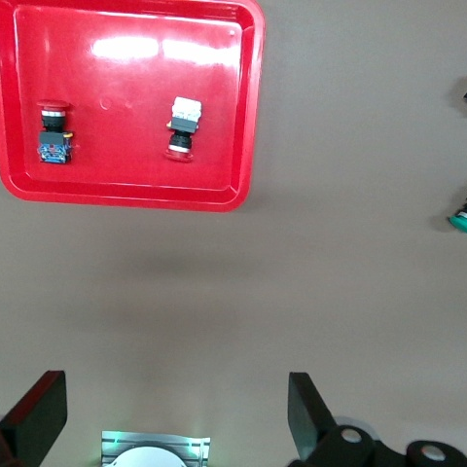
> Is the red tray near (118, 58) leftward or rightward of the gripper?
Left
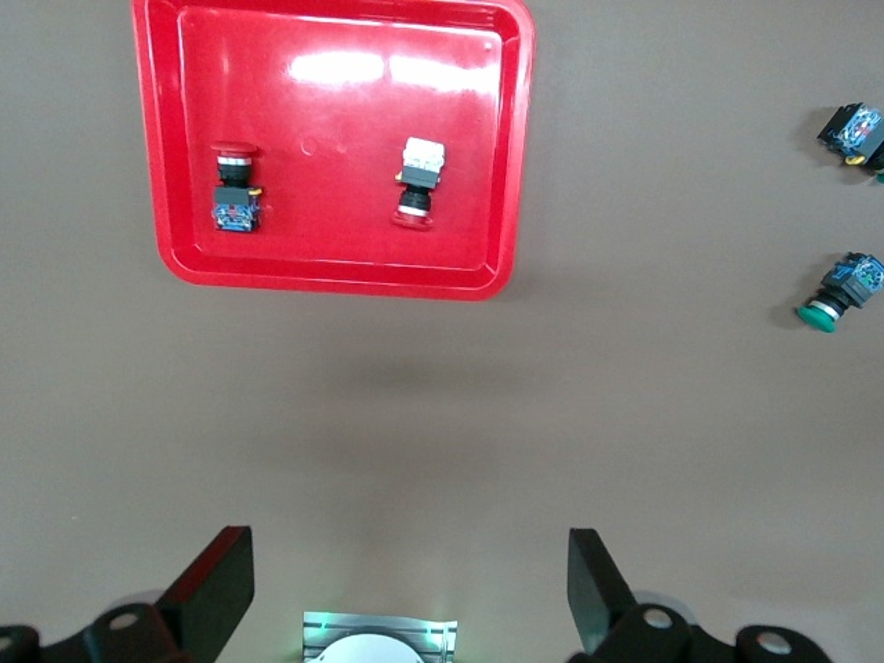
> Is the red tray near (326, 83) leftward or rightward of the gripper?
Left
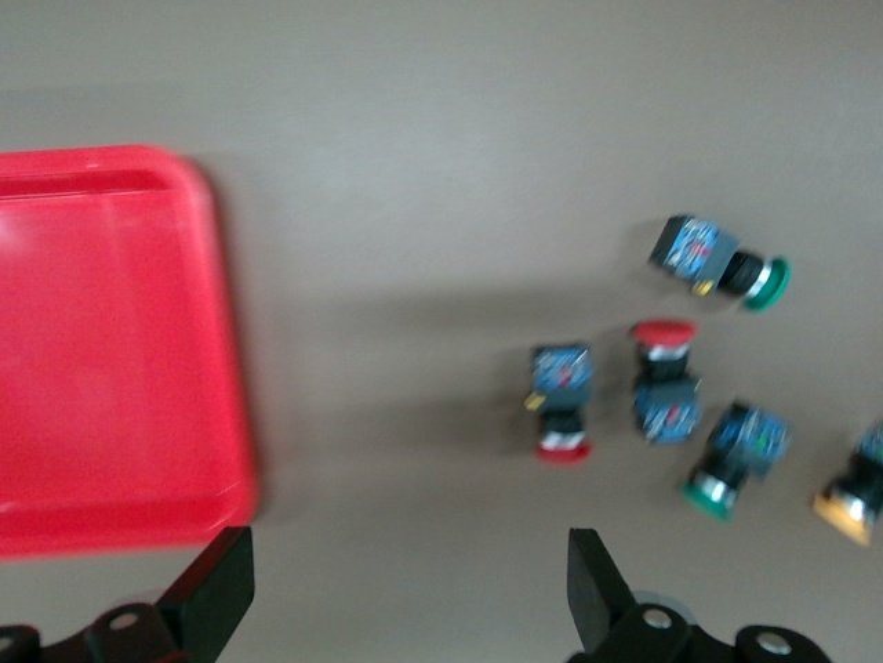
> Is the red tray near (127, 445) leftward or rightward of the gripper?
Left
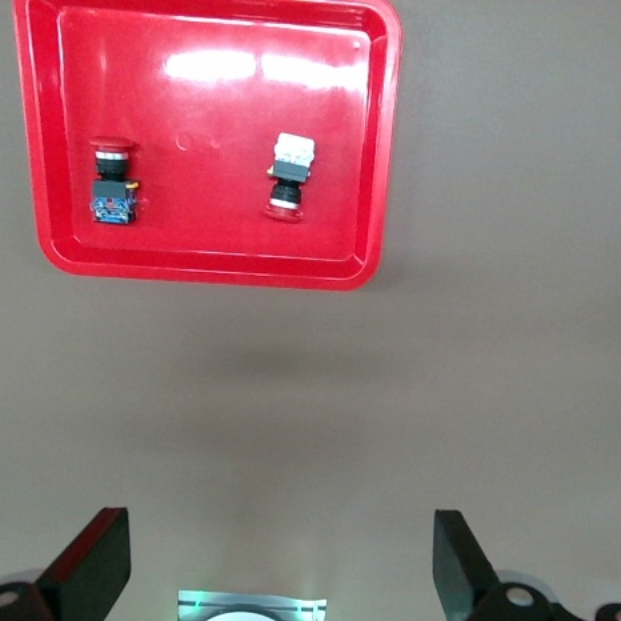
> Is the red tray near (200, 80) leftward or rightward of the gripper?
Left
